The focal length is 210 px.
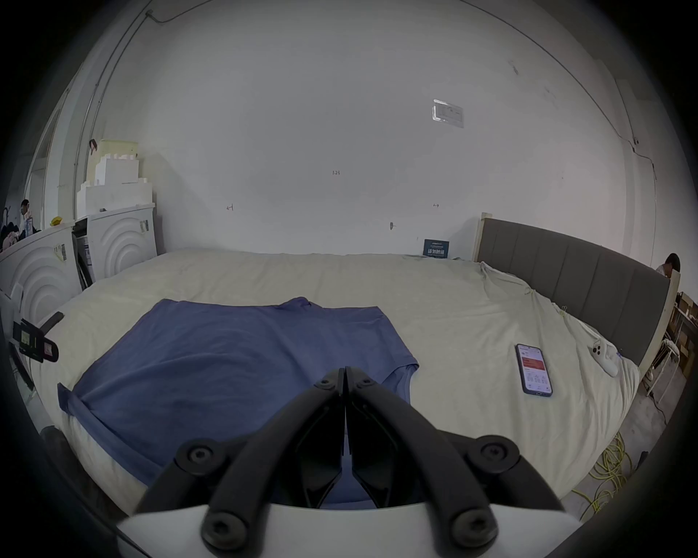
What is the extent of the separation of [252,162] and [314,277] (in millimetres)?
840

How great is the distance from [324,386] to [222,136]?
145.8 centimetres

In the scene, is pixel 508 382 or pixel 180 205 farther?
pixel 180 205

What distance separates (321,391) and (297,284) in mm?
609

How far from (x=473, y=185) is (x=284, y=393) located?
4.739ft

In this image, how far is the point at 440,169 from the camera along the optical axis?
3.481 feet

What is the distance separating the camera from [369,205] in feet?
3.69

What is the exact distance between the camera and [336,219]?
114.2 cm

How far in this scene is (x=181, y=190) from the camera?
3.275 feet

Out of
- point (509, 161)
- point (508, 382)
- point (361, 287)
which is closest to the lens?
point (508, 382)

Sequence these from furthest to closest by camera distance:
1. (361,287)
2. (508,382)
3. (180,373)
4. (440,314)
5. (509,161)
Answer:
(509,161) > (361,287) > (440,314) > (508,382) > (180,373)

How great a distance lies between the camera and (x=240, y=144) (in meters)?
0.94

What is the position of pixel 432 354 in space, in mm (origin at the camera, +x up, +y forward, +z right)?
(-154, 385, 171)

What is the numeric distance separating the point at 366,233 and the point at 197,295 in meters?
0.92

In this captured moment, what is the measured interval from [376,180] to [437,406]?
1111mm

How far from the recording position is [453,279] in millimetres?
789

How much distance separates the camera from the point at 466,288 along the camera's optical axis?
713 mm

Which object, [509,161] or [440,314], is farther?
[509,161]

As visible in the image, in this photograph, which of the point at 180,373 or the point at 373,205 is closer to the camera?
the point at 180,373

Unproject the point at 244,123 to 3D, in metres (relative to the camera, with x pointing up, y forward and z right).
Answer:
(0.930, 0.897, -0.627)

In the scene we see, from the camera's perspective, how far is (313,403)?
0.07 metres

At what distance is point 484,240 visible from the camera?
1066 mm

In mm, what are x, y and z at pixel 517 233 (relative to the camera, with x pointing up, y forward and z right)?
(231, 794, 835)
